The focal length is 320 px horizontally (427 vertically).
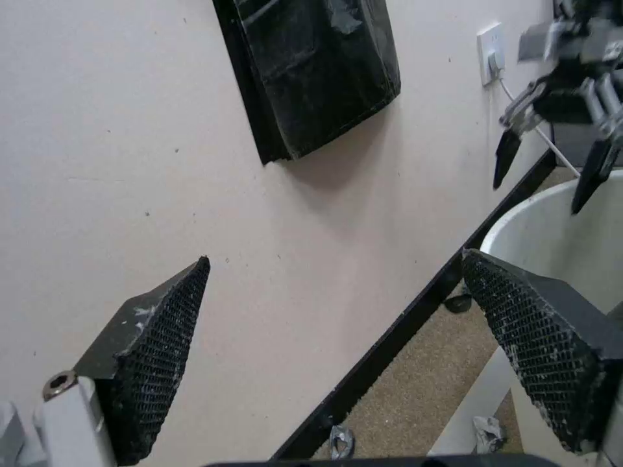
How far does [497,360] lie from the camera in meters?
0.581

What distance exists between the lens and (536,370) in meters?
0.090

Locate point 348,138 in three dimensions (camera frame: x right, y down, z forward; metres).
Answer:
(0.065, -0.134, 0.572)

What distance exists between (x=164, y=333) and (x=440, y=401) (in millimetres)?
597

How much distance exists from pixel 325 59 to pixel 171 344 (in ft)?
1.370

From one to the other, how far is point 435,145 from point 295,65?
0.390 m

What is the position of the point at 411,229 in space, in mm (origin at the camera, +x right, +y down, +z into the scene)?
(217, -12, 690)

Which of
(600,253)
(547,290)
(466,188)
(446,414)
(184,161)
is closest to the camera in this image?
(547,290)

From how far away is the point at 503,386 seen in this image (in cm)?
54.8

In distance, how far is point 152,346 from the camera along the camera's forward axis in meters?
0.086

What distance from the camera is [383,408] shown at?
2.010ft

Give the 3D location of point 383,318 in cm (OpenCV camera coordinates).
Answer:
(15.3, 13.1, 67.5)

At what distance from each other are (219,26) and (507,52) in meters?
0.742

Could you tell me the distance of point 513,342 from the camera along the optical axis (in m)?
0.099

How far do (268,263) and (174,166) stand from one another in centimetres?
18.1

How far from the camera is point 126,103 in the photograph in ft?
1.275

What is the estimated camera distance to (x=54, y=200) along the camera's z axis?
0.363 metres

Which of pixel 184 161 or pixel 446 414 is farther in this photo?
pixel 446 414

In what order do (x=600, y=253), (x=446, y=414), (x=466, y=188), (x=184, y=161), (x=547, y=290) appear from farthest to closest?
(x=466, y=188)
(x=446, y=414)
(x=184, y=161)
(x=600, y=253)
(x=547, y=290)

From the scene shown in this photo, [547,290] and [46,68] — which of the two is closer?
[547,290]

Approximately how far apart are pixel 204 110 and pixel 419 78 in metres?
0.444

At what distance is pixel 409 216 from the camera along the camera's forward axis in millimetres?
681
